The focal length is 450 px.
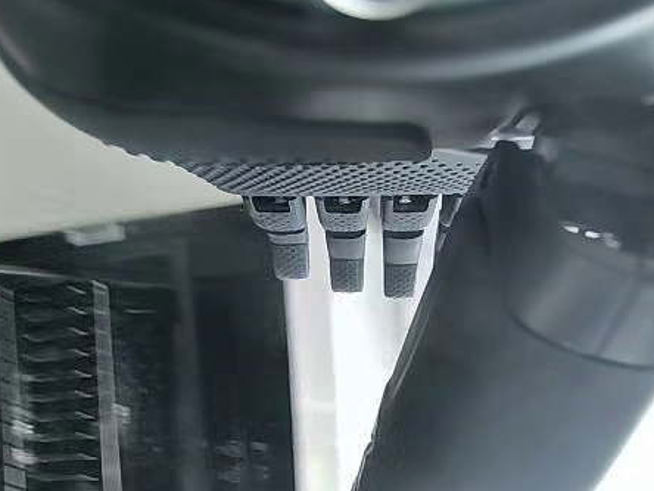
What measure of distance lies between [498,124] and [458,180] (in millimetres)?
47

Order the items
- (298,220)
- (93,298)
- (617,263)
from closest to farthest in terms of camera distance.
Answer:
(617,263) < (298,220) < (93,298)

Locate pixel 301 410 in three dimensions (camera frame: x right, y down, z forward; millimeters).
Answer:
(-22, 143, 381)

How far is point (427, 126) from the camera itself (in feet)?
0.188

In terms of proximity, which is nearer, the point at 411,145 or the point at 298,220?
the point at 411,145

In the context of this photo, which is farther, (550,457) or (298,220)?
(298,220)

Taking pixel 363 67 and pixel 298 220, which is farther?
pixel 298 220

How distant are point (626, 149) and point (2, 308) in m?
0.557

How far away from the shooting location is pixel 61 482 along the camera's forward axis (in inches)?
18.03

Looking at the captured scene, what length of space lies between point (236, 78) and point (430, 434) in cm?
5.6

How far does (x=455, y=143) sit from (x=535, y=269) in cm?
2.0

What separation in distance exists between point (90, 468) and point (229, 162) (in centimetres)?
49.8

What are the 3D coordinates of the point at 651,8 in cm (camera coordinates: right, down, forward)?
(3.1, -2.3, 4.1)

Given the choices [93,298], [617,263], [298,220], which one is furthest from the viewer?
[93,298]

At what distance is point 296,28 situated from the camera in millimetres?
49

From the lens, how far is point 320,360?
0.373 m

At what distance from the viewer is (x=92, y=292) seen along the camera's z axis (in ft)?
1.525

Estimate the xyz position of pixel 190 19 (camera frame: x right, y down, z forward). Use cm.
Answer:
(-1.4, -2.3, 5.0)

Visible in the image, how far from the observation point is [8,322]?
0.475 m

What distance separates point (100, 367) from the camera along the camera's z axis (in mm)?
459

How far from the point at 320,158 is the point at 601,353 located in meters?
0.047

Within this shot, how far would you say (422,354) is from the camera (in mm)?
66

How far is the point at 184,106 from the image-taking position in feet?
0.187
